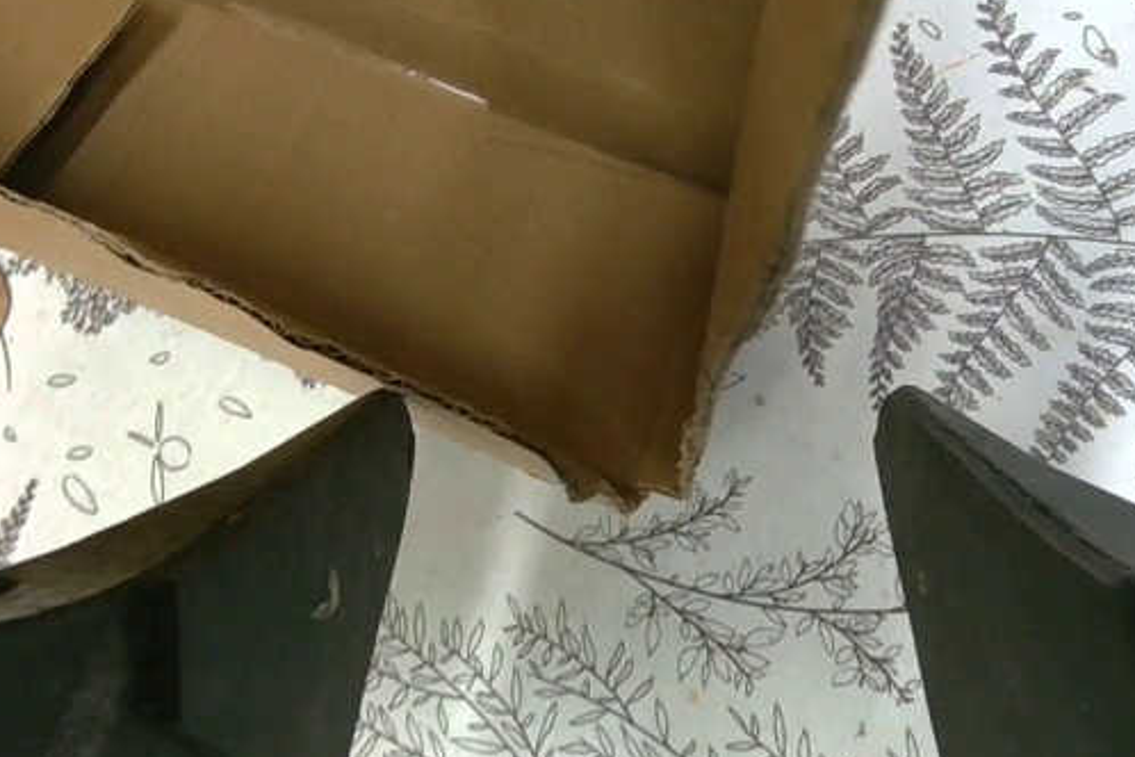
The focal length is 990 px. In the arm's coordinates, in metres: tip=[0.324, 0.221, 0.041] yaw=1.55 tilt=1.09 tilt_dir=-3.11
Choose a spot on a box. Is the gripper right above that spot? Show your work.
Box: pixel (345, 28)
Where the gripper would land: (663, 427)
Gap right in the image ≈ -0.062 m
Gap up in the image ≈ 0.079 m
Image right, in the arm's axes = (cos(yaw), sin(yaw)) = (cos(1.55), sin(1.55)) = (0.021, 1.000)
Image up, in the arm's axes = (-sin(yaw), cos(yaw)) = (-1.000, 0.021)
Move = gap right × image right + gap up × image up = -0.062 × (0.021, 1.000) + 0.079 × (-1.000, 0.021) = (-0.080, -0.060) m
New position = tip + move = (0.324, 0.221) + (-0.080, -0.060) = (0.244, 0.161) m
Length of the move = √((-0.080)² + (-0.060)²) = 0.100 m
Lined up (within 0.02 m)? 0.100 ≥ 0.02, so no
